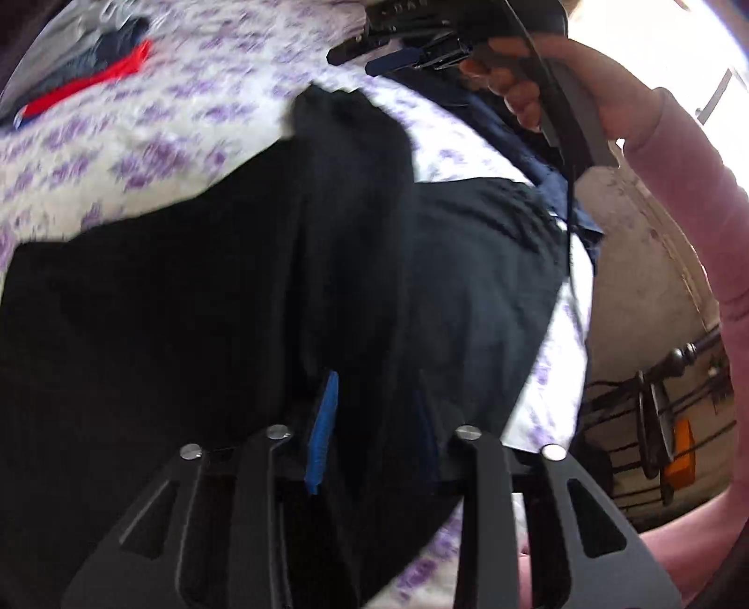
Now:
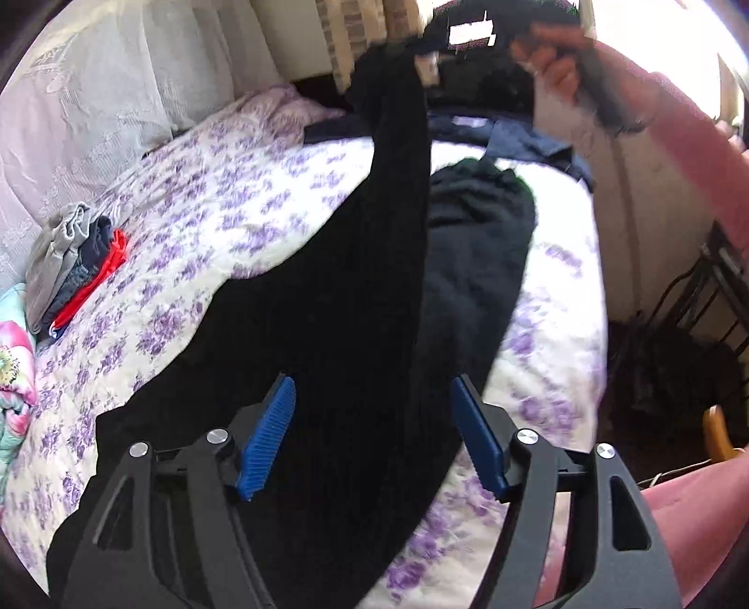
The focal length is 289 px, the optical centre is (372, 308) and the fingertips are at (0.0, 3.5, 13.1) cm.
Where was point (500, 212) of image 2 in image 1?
[543, 250]
